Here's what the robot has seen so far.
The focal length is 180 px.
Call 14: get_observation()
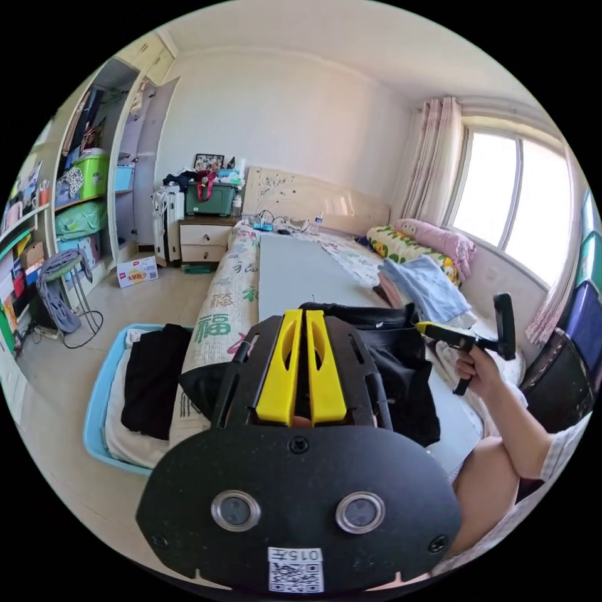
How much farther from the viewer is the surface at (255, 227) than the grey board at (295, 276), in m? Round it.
0.8

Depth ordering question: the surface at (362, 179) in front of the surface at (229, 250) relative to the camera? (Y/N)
N.

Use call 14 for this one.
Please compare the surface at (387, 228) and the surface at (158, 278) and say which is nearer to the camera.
surface at (158, 278)

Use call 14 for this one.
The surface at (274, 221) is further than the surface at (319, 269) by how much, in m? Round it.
0.8

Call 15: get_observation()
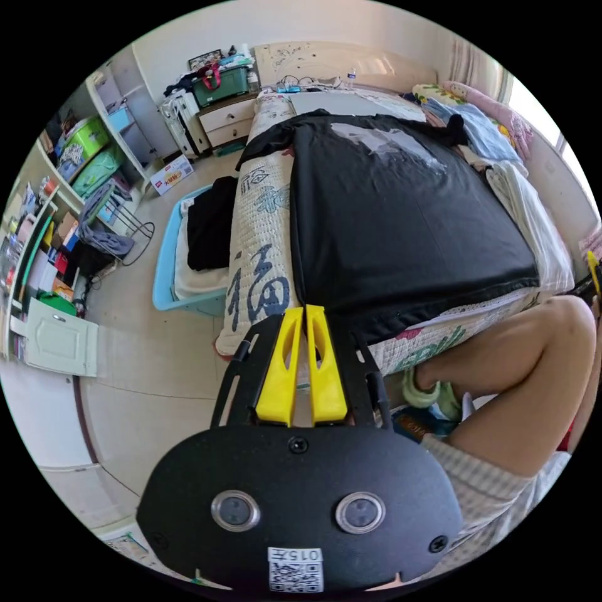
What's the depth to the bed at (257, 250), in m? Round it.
0.2

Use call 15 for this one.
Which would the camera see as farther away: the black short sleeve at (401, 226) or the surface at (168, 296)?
surface at (168, 296)

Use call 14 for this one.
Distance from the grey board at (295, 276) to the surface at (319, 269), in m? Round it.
0.2

